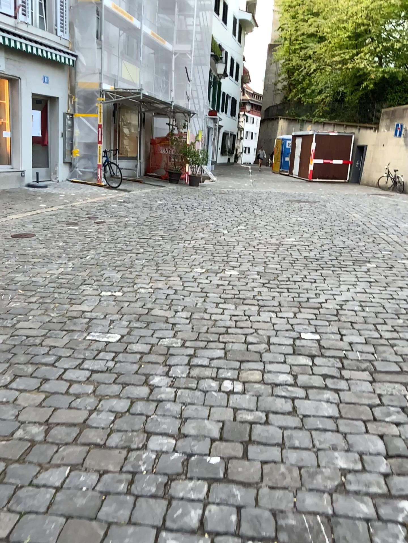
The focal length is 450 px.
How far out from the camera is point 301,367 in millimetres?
2693

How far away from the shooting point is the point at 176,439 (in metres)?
2.02

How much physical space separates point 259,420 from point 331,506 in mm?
568

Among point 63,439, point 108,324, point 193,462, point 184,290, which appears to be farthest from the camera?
point 184,290

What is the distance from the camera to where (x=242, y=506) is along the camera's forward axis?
164 cm

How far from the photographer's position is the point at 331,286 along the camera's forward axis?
4.20 metres

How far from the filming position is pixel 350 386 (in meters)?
2.49

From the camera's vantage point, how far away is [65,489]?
1718mm

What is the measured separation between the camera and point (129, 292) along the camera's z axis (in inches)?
154

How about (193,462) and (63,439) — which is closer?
(193,462)

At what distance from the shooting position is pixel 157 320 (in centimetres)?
335

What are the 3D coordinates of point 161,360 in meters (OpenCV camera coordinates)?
(-0.26, 0.55, 2.74)

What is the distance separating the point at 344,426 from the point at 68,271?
318 centimetres

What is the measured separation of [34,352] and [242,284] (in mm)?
2038

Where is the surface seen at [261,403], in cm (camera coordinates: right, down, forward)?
(29, 68, 231)

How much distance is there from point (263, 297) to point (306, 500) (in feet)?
7.57

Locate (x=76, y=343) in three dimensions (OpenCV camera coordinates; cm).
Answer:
(-84, 48, 294)

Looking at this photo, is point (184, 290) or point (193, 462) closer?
point (193, 462)

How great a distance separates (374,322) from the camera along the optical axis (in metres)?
3.37

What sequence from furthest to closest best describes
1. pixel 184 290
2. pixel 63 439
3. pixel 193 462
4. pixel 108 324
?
pixel 184 290 → pixel 108 324 → pixel 63 439 → pixel 193 462

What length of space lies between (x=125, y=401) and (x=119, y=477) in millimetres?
554

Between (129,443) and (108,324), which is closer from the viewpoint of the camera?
(129,443)

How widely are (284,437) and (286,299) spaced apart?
1.91 meters
